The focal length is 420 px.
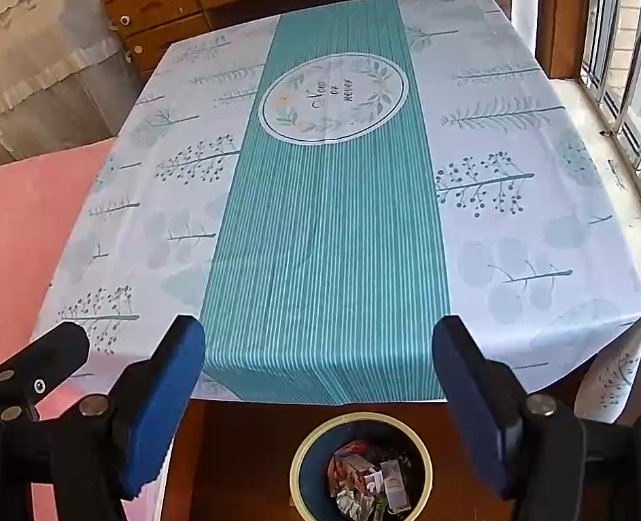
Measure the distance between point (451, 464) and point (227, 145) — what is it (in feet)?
2.606

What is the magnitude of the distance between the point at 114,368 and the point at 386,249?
32.2 centimetres

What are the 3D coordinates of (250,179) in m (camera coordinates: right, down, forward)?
(-0.082, -0.094, 0.480)

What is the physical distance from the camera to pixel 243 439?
96.4 centimetres

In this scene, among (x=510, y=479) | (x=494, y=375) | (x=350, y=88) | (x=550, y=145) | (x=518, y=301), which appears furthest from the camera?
(x=350, y=88)

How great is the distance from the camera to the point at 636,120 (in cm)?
72.9

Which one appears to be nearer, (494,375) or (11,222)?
(494,375)

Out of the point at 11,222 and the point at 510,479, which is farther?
the point at 11,222

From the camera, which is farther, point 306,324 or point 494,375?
point 306,324

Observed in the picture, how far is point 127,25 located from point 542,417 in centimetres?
154.8

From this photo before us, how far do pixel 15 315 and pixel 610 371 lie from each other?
92.8cm

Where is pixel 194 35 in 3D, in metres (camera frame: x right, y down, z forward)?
(-0.429, -0.745, 1.212)

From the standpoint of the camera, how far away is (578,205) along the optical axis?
357 mm

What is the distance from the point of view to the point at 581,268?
12.83 inches

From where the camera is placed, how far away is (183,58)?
2.346ft

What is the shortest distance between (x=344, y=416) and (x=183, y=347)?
0.652 m

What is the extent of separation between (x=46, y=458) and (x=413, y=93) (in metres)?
0.527

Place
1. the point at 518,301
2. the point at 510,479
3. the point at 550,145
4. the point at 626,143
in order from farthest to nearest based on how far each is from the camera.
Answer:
the point at 626,143 → the point at 550,145 → the point at 518,301 → the point at 510,479

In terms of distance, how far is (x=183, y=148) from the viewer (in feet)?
1.799

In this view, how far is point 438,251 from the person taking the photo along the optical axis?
373 millimetres

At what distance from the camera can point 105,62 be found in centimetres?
128.2

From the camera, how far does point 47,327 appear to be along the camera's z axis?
0.433 meters

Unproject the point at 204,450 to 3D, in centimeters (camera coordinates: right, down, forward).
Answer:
(-28.7, 48.8, 95.7)
